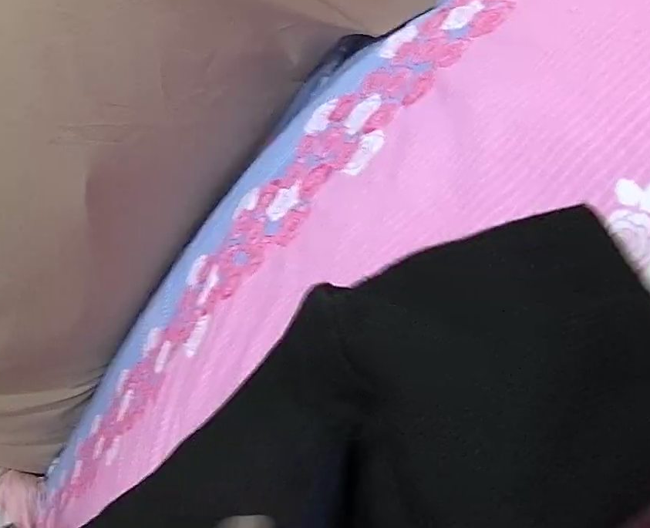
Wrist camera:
Of the surface at (254,153) and the surface at (89,176), the more distant from the viewpoint is the surface at (254,153).
distance from the surface at (31,445) to the surface at (49,163) is roughly 24.6 in
From where the picture was taken, the surface at (36,304) is about 20.0 in away.
Weighing the surface at (547,253) against the surface at (31,445) for camera distance, the nearer is the surface at (547,253).
The estimated distance from the surface at (36,304) to the surface at (89,176) is 7.5 in.
The estimated depth of the surface at (49,163) from the camera is 16.4 in.
